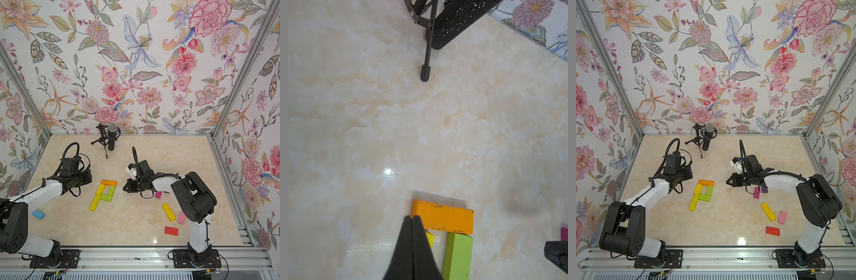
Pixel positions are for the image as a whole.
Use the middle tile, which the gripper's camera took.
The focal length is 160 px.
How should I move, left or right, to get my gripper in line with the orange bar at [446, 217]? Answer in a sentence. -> The side of the gripper that the orange bar at [446, 217] is on is the right.
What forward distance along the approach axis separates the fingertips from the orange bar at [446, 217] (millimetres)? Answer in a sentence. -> The remaining forward travel before the fingers are even with the orange bar at [446, 217] is 70 mm.
